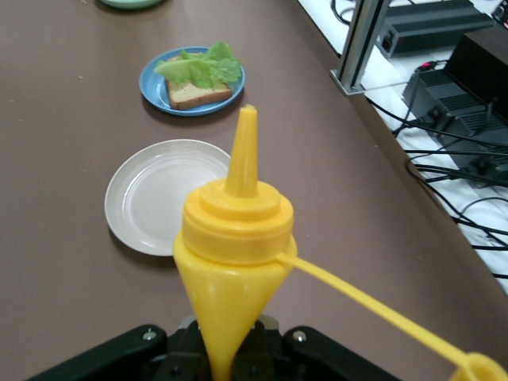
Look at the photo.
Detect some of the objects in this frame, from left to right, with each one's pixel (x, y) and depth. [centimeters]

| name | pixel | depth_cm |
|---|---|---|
| white plate | [145, 198] | 45.6 |
| blue plate | [152, 86] | 57.5 |
| bread slice | [183, 96] | 55.5 |
| green lettuce leaf | [213, 67] | 56.5 |
| metal post | [368, 17] | 48.6 |
| black power supply | [413, 28] | 64.4 |

